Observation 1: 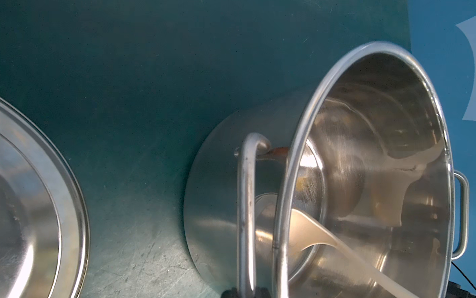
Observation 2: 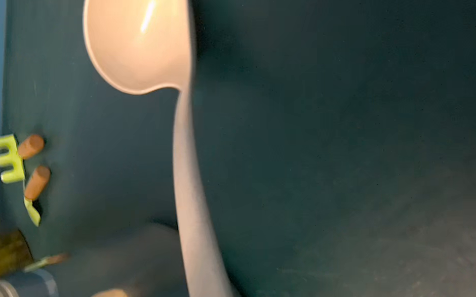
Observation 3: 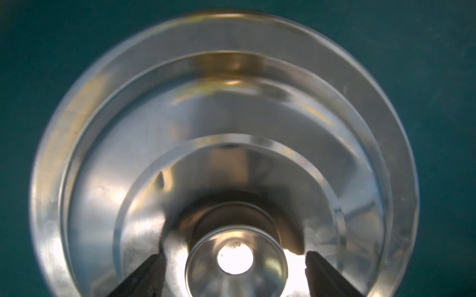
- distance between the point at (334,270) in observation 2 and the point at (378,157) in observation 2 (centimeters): 6.7
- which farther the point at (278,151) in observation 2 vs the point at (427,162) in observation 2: point at (278,151) in observation 2
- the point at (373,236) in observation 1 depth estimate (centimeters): 29.1
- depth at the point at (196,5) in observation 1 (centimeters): 26.0
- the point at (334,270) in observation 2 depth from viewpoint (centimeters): 19.9
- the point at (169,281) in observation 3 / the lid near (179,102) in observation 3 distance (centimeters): 10.5
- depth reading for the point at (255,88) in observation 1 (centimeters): 29.8
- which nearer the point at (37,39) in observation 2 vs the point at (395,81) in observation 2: point at (395,81) in observation 2
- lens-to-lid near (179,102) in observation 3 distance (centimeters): 9.8
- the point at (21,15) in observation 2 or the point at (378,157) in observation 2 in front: point at (378,157) in observation 2
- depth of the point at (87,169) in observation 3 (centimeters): 10.2
